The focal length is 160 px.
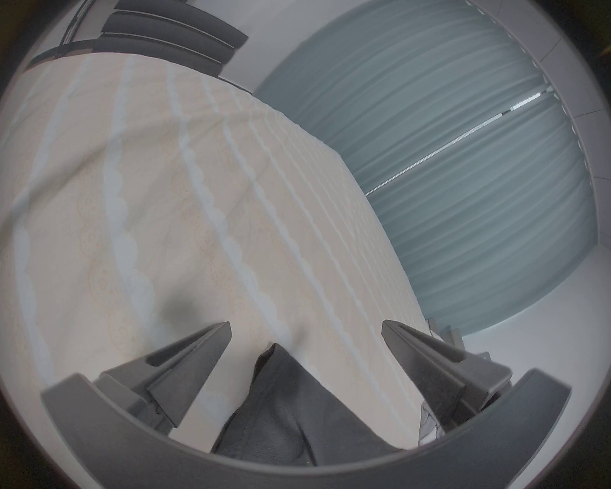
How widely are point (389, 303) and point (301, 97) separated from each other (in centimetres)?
170.3

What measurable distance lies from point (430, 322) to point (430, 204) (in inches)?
42.22

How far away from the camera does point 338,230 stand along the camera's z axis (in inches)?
13.11

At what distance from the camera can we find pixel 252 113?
285mm

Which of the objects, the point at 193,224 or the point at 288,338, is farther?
the point at 288,338

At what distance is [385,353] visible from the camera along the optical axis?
10.41 inches

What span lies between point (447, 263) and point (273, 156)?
1457 mm

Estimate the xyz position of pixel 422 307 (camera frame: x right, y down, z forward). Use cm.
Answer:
(105.6, 56.6, 123.1)

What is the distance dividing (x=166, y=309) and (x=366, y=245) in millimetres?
461

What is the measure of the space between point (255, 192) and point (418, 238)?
1.319 metres

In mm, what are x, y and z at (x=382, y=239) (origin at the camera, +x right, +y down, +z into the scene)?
(375, -21, 746)

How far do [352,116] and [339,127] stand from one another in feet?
0.428

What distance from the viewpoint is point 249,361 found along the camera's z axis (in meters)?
0.099

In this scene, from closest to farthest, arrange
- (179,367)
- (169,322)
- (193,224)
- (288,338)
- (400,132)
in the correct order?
(179,367) < (169,322) < (193,224) < (288,338) < (400,132)

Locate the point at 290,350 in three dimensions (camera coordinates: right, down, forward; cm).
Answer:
(-1.2, 9.3, 12.8)

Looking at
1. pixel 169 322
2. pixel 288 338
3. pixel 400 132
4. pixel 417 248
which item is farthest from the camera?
pixel 417 248

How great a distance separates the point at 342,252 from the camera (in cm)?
30.2

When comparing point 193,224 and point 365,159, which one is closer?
point 193,224

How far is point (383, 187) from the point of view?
3.716 feet

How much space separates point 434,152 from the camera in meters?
0.885

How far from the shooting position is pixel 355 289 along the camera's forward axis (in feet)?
0.907

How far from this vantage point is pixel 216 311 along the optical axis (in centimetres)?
10.1

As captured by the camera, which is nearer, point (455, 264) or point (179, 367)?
point (179, 367)
